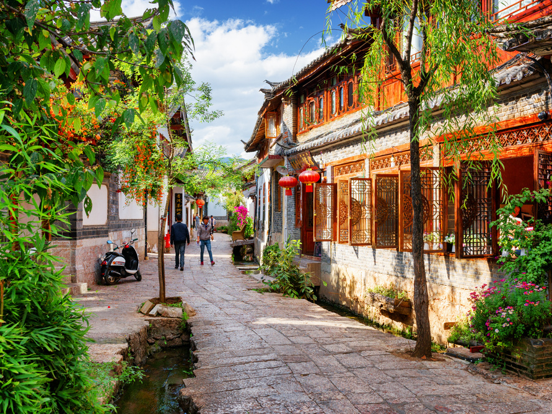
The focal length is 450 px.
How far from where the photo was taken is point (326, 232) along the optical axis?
1028 centimetres

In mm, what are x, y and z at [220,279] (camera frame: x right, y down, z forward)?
(-1494, 1936, 11972)

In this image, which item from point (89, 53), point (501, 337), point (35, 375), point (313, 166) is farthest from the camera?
point (313, 166)

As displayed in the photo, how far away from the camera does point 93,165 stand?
9108 mm

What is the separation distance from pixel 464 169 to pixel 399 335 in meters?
3.37

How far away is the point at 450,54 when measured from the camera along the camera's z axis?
15.4 ft

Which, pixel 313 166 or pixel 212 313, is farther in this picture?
pixel 313 166

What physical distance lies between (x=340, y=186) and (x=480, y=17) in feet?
15.0

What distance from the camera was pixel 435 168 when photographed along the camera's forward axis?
6593mm

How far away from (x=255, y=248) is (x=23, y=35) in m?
18.0

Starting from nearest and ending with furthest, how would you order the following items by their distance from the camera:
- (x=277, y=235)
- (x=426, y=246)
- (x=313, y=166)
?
(x=426, y=246)
(x=313, y=166)
(x=277, y=235)

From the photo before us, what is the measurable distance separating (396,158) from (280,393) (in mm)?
5553

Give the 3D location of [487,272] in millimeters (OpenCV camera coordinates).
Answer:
(2894, 895, 6067)

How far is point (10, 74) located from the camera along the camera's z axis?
252cm

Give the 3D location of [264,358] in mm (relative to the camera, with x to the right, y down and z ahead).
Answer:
(-135, 1743, 5127)

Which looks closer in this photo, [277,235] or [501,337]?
[501,337]

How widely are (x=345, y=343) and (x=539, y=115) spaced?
3668 millimetres

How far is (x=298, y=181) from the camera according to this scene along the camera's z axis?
13.5 meters

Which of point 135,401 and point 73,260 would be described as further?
point 73,260

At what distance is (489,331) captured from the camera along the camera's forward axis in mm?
4832

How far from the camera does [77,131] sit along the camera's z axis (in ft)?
10.2

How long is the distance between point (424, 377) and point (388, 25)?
154 inches

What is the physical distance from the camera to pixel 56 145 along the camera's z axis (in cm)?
275
